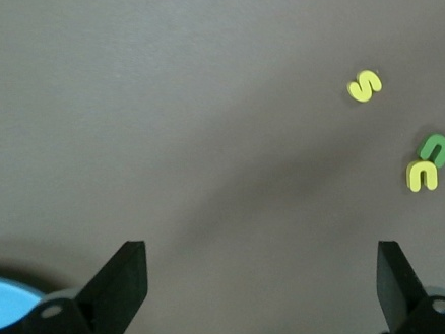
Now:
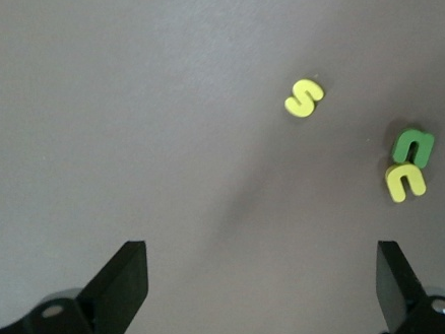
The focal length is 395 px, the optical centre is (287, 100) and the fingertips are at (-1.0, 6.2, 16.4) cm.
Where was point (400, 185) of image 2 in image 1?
[418, 178]
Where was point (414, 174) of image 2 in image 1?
[431, 171]
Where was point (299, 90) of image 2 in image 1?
[363, 79]
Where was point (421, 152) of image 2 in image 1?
[441, 154]
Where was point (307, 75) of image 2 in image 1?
[371, 68]
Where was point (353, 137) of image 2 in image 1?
[392, 129]
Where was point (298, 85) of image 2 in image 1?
[363, 74]
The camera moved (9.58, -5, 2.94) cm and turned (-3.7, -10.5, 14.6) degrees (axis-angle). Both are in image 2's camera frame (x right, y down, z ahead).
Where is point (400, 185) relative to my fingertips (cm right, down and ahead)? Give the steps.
In image 1: (418, 178)
Lens distortion: small
Without the rotation = (418, 178) rotated by (3.7, 10.5, -14.6) degrees = (516, 110)
Shift in x = 516 - 400 = 116 px
Pixels from centre = 516 - 287 = 229 px
Depth = (focal length × move right - pixels from centre × move ahead) / shift = (395 × 9.58 - 229 × 2.94) / 116 = (3784.1 - 673.26) / 116 = 3110.84 / 116 = 26.8 cm
Right of the camera = (x - centre x) × depth / focal length = (400 - 287) × 26.8 / 395 = 7.7 cm
Down from the camera = (y - centre y) × depth / focal length = (185 - 100) × 26.8 / 395 = 5.8 cm
Offset = (right, down, depth) - fingertips = (7.7, 5.8, 26.8) - (-1.0, 6.2, 16.4) = (8.7, -0.4, 10.4) cm
If I closed now, would that point be between the fingertips? no
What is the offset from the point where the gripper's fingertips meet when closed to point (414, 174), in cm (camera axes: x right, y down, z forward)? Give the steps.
In image 1: (431, 171)
Lens distortion: small
Without the rotation = (431, 171) rotated by (3.7, 10.5, -14.6) degrees = (530, 99)
Shift in x = 530 - 414 = 116 px
Pixels from centre = 530 - 287 = 243 px
Depth = (focal length × move right - pixels from centre × move ahead) / shift = (395 × 9.58 - 243 × 2.94) / 116 = (3784.1 - 714.42) / 116 = 3069.68 / 116 = 26.5 cm
Right of the camera = (x - centre x) × depth / focal length = (414 - 287) × 26.5 / 395 = 8.5 cm
Down from the camera = (y - centre y) × depth / focal length = (174 - 100) × 26.5 / 395 = 5.0 cm
Offset = (right, down, depth) - fingertips = (8.5, 5.0, 26.5) - (-1.0, 6.2, 16.4) = (9.5, -1.2, 10.1) cm
If I closed now, would that point be between the fingertips? no
